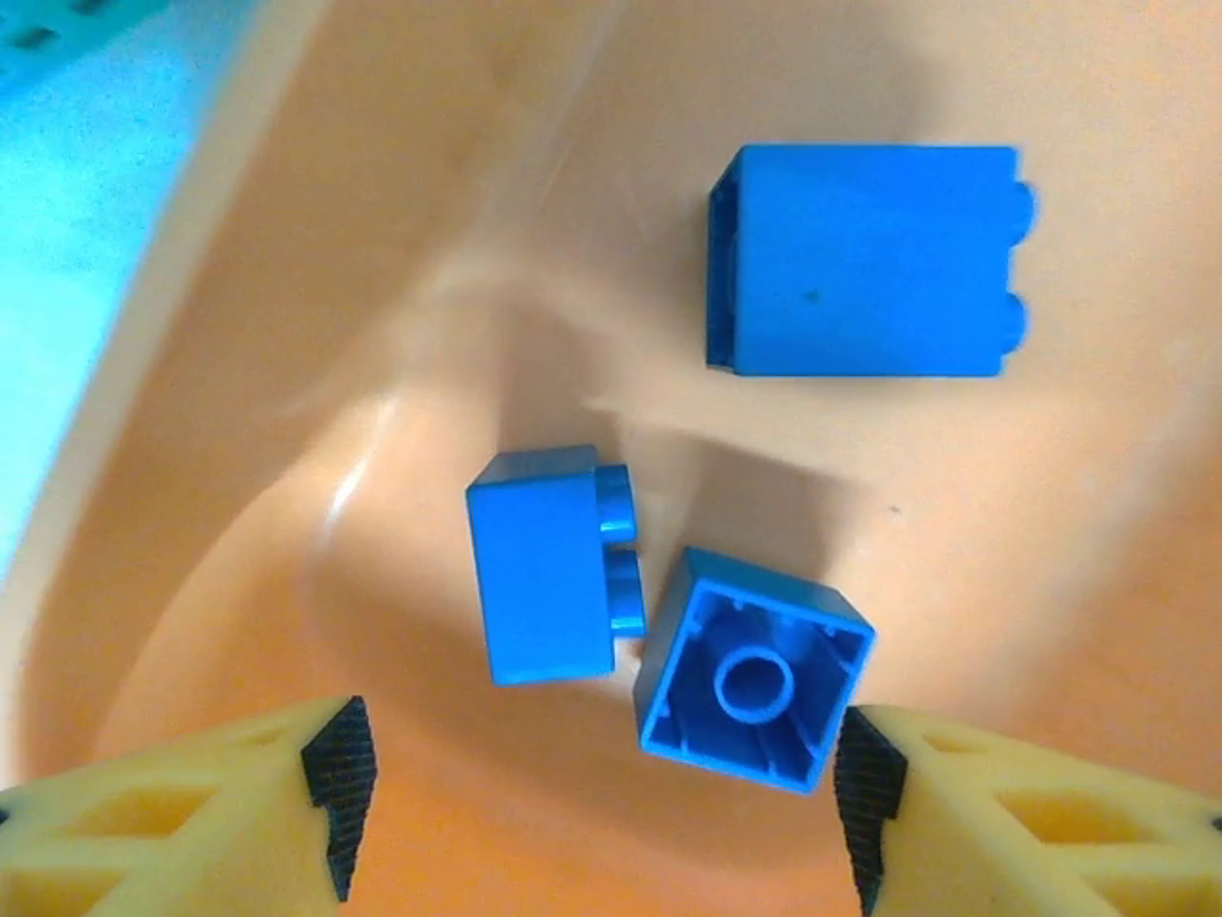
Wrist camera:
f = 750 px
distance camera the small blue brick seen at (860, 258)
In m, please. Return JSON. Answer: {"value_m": 0.104}
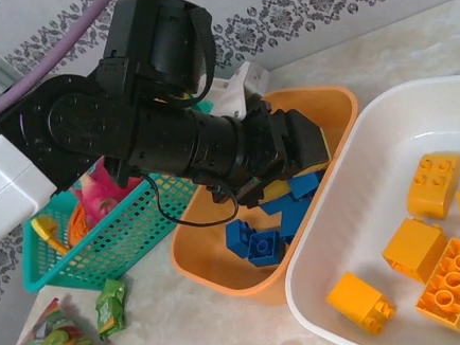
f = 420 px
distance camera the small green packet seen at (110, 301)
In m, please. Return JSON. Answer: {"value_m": 0.561}
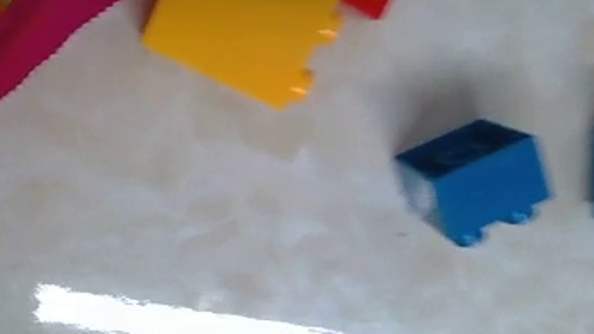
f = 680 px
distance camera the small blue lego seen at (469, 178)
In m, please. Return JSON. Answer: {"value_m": 0.180}
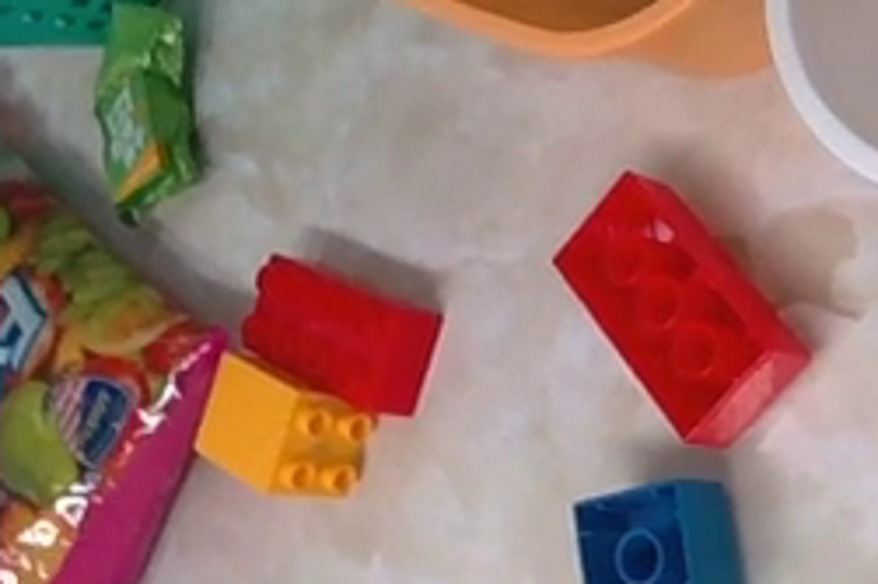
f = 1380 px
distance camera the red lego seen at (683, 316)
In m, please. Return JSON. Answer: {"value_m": 0.326}
